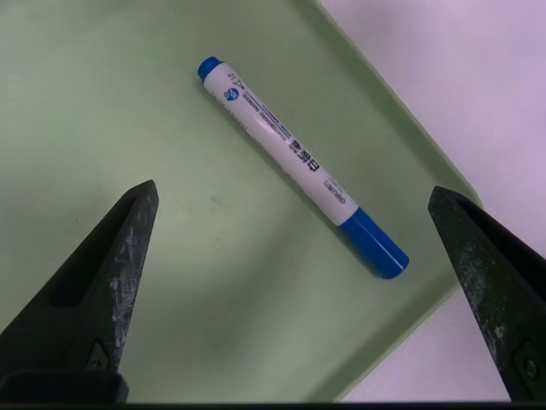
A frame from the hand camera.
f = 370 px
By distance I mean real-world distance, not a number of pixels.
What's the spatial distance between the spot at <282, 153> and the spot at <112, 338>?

About 12.3 cm.

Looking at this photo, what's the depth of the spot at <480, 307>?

Approximately 9.5 cm.

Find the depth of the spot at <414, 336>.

Depth: 20.0 cm.

